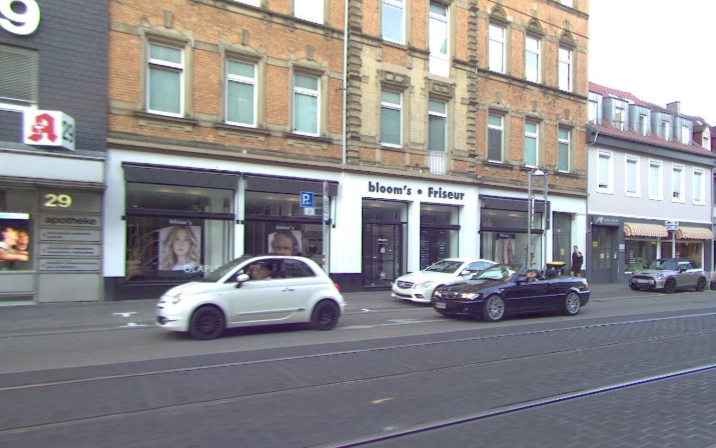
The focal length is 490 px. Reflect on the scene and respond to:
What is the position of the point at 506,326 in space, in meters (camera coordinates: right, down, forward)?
(2.83, 1.88, 9.20)

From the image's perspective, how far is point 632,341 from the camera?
24.9ft

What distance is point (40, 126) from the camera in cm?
1222

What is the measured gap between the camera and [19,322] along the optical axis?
10.3 metres

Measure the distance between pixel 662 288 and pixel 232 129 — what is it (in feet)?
61.0

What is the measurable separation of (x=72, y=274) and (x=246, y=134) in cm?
638

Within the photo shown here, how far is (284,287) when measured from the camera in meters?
9.36

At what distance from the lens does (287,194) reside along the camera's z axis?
1752cm

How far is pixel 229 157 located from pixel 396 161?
6.29 meters

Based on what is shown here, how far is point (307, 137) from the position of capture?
1709 centimetres

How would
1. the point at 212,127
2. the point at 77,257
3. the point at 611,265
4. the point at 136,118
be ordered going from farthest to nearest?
the point at 611,265, the point at 212,127, the point at 136,118, the point at 77,257

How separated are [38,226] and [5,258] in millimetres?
1107

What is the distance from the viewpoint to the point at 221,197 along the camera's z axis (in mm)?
17691

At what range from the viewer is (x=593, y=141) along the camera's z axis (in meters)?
25.1

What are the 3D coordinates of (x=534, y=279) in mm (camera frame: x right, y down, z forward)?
(4237, 1278, 11597)

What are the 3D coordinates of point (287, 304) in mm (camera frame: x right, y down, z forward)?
(-1347, 1475, 9361)

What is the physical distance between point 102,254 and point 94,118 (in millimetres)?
3629

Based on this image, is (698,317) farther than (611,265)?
No

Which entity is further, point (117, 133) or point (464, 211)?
point (464, 211)

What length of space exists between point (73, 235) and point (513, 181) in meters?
16.9

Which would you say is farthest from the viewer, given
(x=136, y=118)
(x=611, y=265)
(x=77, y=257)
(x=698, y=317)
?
(x=611, y=265)

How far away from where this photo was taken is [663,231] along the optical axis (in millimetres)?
27029

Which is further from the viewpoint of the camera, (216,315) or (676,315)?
(676,315)
